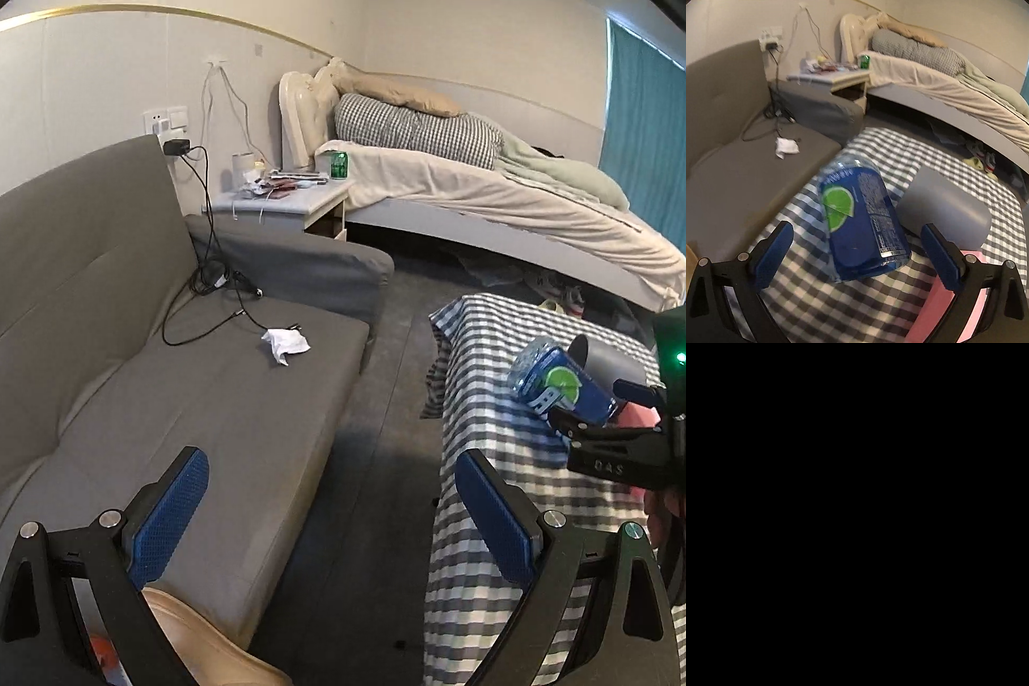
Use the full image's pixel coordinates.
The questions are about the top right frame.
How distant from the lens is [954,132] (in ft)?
4.615

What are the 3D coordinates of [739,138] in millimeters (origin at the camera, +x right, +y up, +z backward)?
(-552, 161, -604)

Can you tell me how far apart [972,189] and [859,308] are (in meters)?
0.256

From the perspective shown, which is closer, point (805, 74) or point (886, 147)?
point (886, 147)

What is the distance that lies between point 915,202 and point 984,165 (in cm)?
144.2

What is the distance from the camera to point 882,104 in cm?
148.0

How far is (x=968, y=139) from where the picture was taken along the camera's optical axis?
134.0 centimetres

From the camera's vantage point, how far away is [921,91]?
3.411 ft

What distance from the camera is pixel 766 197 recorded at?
424mm

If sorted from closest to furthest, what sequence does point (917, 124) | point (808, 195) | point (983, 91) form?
1. point (808, 195)
2. point (983, 91)
3. point (917, 124)

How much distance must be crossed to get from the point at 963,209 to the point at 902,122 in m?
1.493

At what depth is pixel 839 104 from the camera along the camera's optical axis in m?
0.582

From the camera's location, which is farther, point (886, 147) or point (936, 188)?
point (886, 147)

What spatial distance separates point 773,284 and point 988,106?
4.436 feet

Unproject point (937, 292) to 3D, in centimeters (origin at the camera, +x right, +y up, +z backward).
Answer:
(7.1, -10.5, -10.0)

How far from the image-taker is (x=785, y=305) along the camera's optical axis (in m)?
0.103

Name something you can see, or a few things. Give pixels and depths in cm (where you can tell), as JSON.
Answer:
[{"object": "grey cup", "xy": [945, 208], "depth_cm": 13.0}, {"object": "pink cup", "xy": [942, 306]}, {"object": "table", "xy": [910, 158], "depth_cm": 27.3}, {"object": "blue bottle", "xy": [863, 224], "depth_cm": 10.9}]

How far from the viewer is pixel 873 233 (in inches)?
4.06
